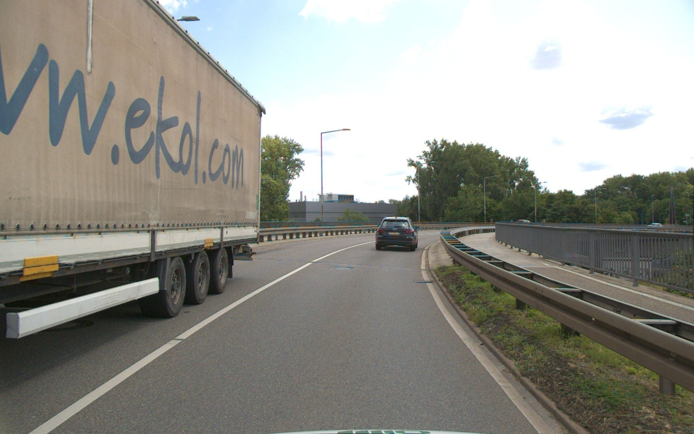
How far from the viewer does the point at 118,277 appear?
647 centimetres

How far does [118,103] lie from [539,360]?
17.0 ft

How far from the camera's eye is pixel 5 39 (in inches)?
171

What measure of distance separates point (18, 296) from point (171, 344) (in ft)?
9.06

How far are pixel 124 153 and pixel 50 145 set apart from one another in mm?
1492

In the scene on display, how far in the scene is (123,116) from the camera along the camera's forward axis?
21.4 ft

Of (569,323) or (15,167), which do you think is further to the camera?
(569,323)

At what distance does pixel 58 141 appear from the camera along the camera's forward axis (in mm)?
5119

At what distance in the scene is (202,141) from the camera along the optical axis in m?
9.36

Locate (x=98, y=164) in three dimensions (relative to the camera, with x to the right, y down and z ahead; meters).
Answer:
(-2.57, -0.47, 5.90)

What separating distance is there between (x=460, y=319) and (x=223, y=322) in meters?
3.62

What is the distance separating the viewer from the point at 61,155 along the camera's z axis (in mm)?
5154

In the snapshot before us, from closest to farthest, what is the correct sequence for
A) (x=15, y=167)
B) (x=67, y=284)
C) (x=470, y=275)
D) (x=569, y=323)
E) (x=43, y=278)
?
(x=15, y=167), (x=43, y=278), (x=67, y=284), (x=569, y=323), (x=470, y=275)

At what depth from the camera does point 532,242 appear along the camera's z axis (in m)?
20.0

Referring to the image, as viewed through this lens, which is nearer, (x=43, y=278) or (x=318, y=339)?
(x=43, y=278)

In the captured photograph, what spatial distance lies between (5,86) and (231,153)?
685cm

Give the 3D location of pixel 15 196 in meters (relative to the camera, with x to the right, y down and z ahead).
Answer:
(-2.59, -0.13, 4.48)

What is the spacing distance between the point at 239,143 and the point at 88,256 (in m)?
6.52

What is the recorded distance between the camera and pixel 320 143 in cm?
5121

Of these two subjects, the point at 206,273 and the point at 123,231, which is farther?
the point at 206,273

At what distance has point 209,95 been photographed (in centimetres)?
987

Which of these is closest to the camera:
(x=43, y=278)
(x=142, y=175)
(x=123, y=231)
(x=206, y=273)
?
(x=43, y=278)

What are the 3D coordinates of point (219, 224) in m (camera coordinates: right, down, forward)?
(-2.36, 0.19, 10.36)
